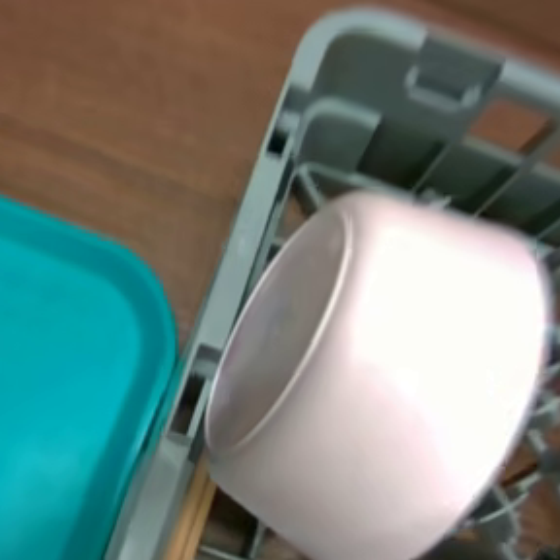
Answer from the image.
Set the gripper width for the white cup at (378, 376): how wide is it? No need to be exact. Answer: 8cm.
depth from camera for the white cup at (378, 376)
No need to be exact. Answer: 15cm.
